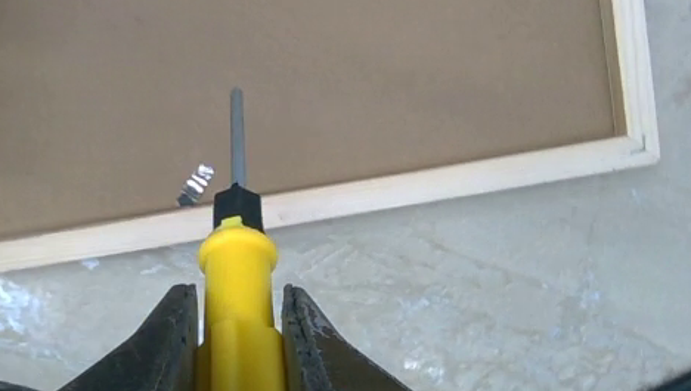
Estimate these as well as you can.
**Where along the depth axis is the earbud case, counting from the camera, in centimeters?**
I can't see the earbud case here.

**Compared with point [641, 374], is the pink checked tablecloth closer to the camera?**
I don't see any pink checked tablecloth in this image.

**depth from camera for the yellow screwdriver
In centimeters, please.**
13.4cm

